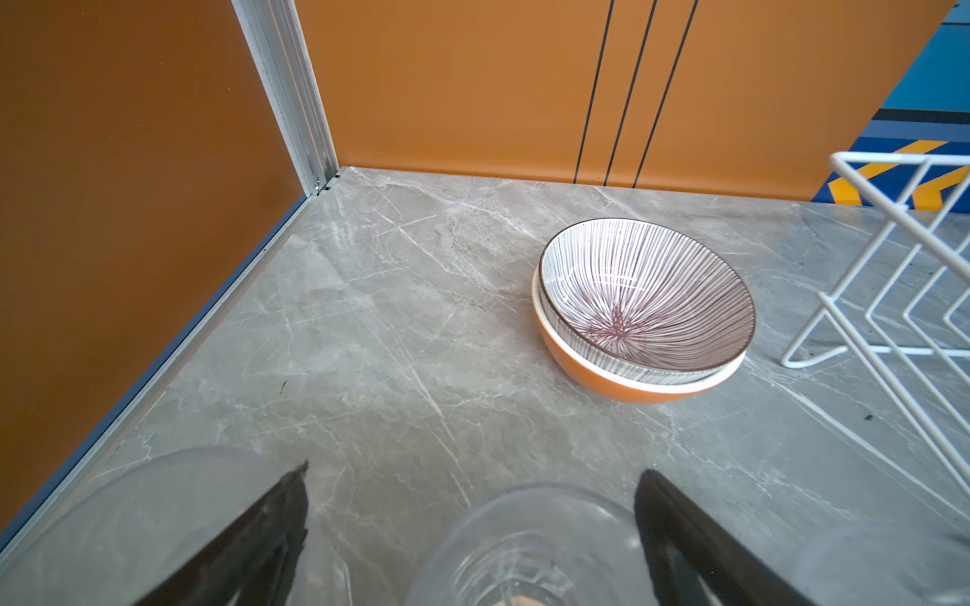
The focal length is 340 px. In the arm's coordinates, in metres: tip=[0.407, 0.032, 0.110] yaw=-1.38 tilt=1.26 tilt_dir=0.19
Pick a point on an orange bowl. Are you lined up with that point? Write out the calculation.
Orange bowl: pixel (594, 375)
Spot straight below the gripper: (469, 568)
Gap right in the picture: about 0.065 m
Gap up in the picture: about 0.066 m
Picture right, in the arm's axes = (cos(yaw), sin(yaw)) = (cos(-1.38), sin(-1.38)) = (0.190, -0.982)
Picture up, in the arm's axes = (-sin(yaw), cos(yaw)) = (0.982, 0.190)
Move = gap right * picture right + gap up * picture up = 0.065 * (0.190, -0.982) + 0.066 * (0.982, 0.190) = (0.077, -0.051) m
New position = tip + move = (0.407, 0.032) + (0.077, -0.051) = (0.484, -0.019) m
Length of the move = sqrt(0.077^2 + (-0.051)^2) = 0.092 m
Lined up (within 0.02 m)? 0.092 >= 0.02, so no
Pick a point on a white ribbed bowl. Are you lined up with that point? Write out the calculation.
White ribbed bowl: pixel (645, 293)
Spot straight below the gripper: (469, 568)
Gap right in the picture: about 0.123 m
Gap up in the picture: about 0.138 m
Picture right, in the arm's axes = (cos(yaw), sin(yaw)) = (cos(-1.38), sin(-1.38)) = (0.190, -0.982)
Picture up, in the arm's axes = (-sin(yaw), cos(yaw)) = (0.982, 0.190)
Move = gap right * picture right + gap up * picture up = 0.123 * (0.190, -0.982) + 0.138 * (0.982, 0.190) = (0.159, -0.095) m
New position = tip + move = (0.407, 0.032) + (0.159, -0.095) = (0.566, -0.063) m
Length of the move = sqrt(0.159^2 + (-0.095)^2) = 0.185 m
Lined up (within 0.02 m)? 0.185 >= 0.02, so no
